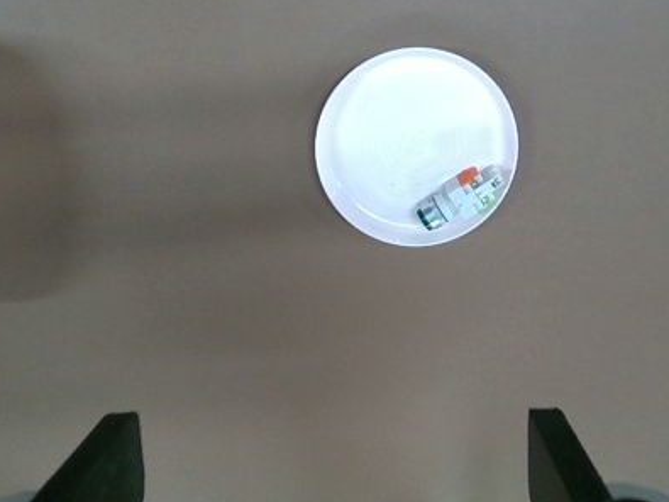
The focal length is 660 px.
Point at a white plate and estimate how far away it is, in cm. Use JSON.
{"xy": [417, 114], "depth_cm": 60.4}
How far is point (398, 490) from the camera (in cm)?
71.5
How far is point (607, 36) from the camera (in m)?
0.59
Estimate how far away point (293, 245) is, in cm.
64.3
